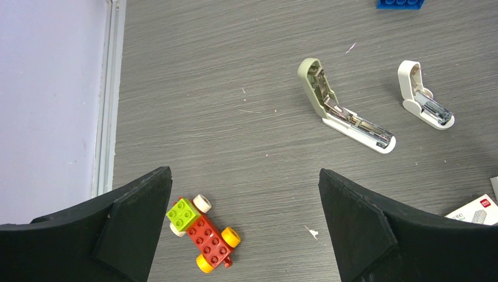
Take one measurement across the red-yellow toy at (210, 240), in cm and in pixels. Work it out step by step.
True span ~ 11.2 cm
Edges: (179, 197), (229, 266)
Apparent span = sqrt((229 - 179)**2 + (266 - 197)**2) = 85 px
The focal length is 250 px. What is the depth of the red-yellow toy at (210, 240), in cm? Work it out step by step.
Distance from the camera = focal length * true span / apparent span = 250 * 11.2 / 85 = 32.9 cm
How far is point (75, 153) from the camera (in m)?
0.469
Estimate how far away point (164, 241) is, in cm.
38.4
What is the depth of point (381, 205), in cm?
8.8
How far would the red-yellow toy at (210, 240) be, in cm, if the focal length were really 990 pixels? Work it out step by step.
Distance from the camera = focal length * true span / apparent span = 990 * 11.2 / 85 = 130.4 cm
